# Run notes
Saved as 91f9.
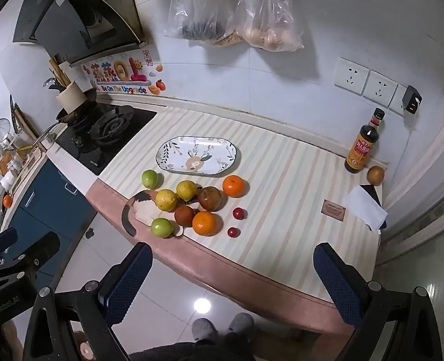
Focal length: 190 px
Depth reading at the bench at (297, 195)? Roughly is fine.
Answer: 53 centimetres.
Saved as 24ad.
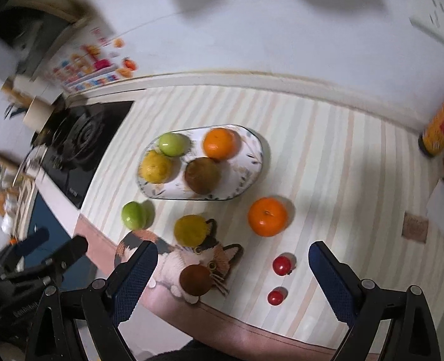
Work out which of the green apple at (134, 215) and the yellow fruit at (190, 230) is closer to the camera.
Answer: The yellow fruit.
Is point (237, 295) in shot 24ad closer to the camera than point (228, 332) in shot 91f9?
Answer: Yes.
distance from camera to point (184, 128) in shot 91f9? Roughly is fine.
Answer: 75 centimetres.
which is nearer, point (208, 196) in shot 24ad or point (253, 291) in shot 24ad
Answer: Point (253, 291) in shot 24ad.
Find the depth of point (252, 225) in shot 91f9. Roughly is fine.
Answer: 50 centimetres.
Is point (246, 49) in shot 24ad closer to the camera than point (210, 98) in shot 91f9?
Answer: Yes.
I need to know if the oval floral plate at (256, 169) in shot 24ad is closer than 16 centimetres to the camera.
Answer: No.
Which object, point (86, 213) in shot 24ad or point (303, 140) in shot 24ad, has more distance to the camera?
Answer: Point (86, 213) in shot 24ad.
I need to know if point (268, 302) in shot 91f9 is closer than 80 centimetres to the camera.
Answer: Yes.
